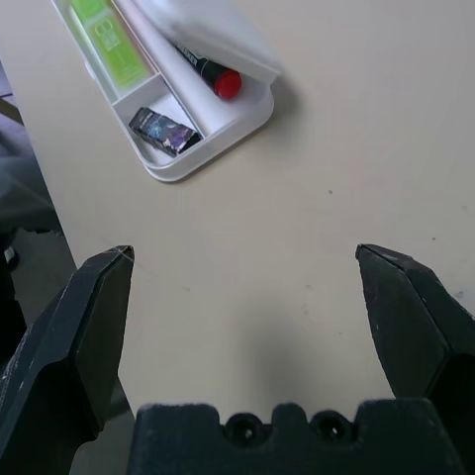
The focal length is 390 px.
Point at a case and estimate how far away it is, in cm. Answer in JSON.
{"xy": [237, 119], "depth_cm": 22.0}
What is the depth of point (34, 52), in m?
0.302
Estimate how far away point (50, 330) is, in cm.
8.1
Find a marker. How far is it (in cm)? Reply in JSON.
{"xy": [223, 79], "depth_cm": 22.5}
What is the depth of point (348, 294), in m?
0.185
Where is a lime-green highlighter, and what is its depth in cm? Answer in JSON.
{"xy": [126, 64], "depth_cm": 25.2}
